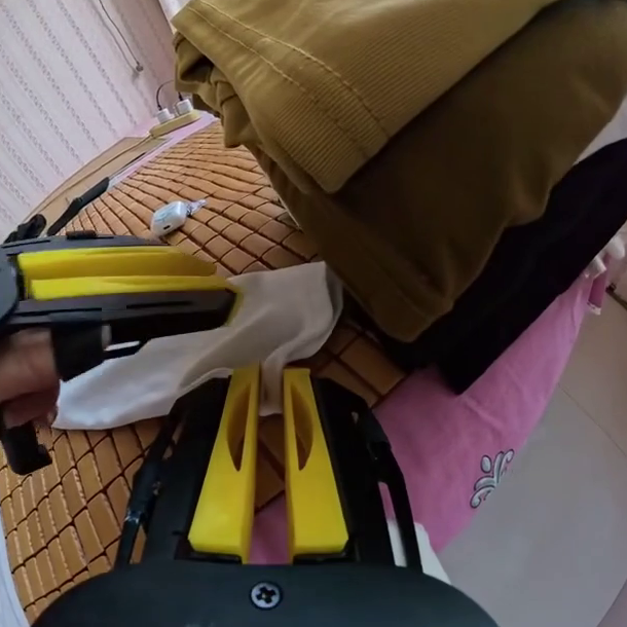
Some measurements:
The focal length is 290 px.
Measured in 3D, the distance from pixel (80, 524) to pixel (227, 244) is 12.5 inches.
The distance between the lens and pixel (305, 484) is 2.6 inches.
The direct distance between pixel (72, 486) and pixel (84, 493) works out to 0.8 inches.
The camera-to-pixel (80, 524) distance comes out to 5.5 inches.
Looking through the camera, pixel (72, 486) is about 6.4 inches away.
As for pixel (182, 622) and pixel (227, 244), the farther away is pixel (227, 244).
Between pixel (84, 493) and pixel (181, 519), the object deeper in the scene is pixel (84, 493).
